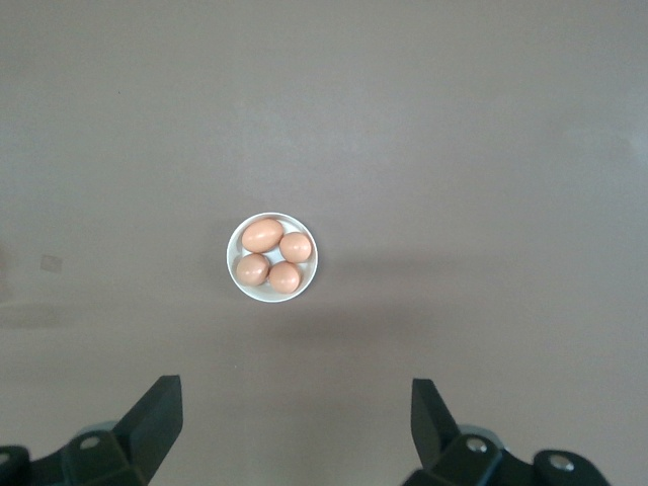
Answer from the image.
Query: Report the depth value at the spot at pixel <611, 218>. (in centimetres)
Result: Somewhere near 55.3 centimetres.
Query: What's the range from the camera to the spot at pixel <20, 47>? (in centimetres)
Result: Somewhere near 52.0 centimetres.
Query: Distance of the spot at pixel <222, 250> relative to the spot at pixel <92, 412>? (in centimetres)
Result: That's roughly 32.4 centimetres.
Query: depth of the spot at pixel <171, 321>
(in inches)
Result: 22.5 inches from the camera.
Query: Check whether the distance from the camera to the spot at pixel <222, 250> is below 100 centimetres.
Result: yes
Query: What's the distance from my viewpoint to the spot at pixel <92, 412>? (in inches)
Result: The camera is 23.2 inches from the spot at pixel <92, 412>.
